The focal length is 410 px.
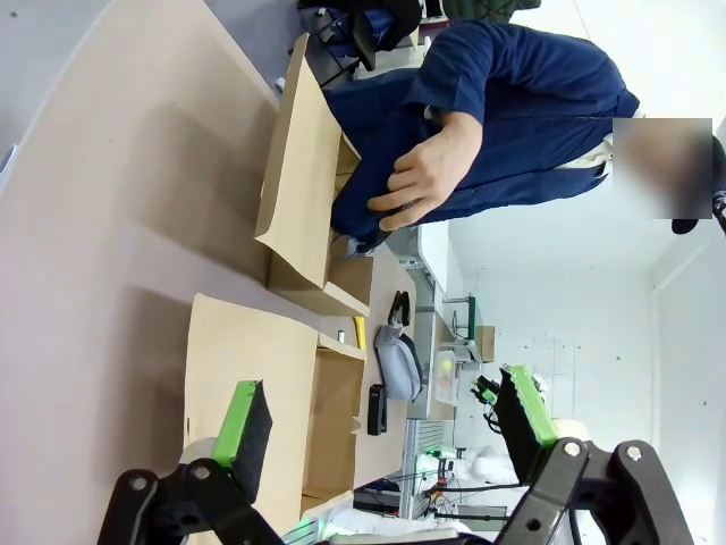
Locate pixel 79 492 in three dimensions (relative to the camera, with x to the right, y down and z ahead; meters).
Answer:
(-0.243, 0.183, 0.259)

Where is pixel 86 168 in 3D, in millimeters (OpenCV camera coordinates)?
(-235, -93, 287)

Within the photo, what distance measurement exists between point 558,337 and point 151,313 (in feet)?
11.788

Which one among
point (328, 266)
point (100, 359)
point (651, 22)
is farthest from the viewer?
point (651, 22)

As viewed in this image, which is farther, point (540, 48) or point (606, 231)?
point (606, 231)

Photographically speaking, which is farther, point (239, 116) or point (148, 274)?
point (239, 116)

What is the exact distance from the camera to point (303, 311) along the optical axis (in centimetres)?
63.9

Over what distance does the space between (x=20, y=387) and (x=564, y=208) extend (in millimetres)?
3288

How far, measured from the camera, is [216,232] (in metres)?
0.454

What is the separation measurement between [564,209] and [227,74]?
3001mm

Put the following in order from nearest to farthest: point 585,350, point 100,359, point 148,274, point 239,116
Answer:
point 100,359 < point 148,274 < point 239,116 < point 585,350

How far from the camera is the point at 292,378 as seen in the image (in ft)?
1.464

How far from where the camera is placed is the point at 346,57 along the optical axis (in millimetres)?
2448

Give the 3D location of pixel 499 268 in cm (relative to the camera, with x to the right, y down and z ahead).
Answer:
(129.5, -9.5, 375.3)

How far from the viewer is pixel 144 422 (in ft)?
1.124

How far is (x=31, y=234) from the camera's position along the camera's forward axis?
0.786 feet

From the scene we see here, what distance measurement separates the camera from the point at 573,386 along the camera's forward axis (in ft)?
10.319

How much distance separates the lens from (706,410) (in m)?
2.150

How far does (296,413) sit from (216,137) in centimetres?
33.5

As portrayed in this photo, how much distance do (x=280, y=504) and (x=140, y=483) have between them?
0.383m

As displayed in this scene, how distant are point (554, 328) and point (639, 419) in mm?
1149

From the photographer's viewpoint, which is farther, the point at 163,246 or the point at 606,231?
the point at 606,231

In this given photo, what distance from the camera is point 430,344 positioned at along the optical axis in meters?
2.188
